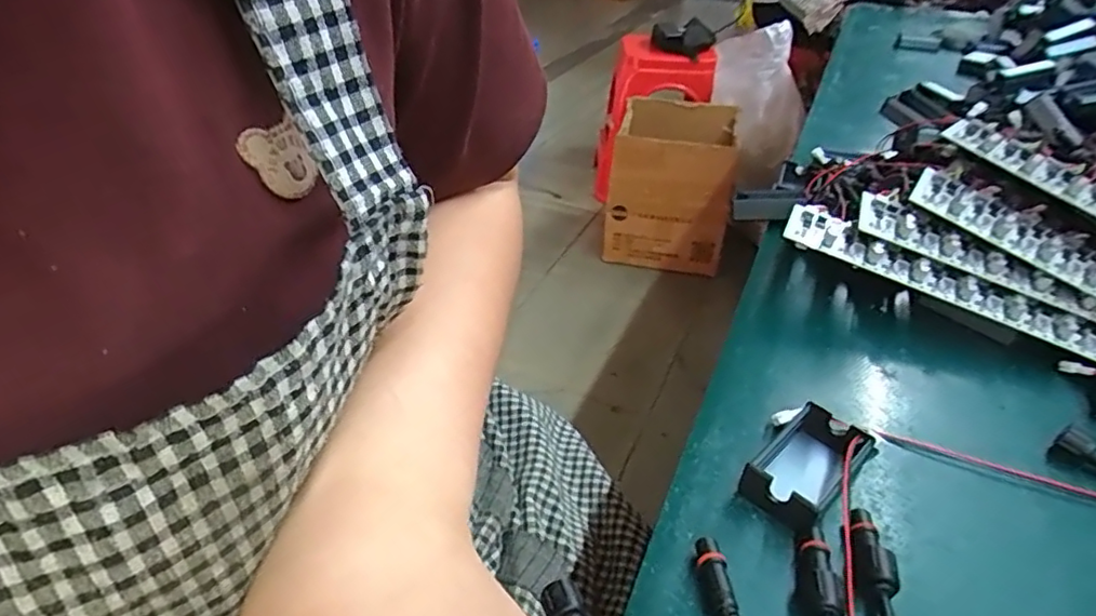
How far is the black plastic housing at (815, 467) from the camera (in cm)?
25.4
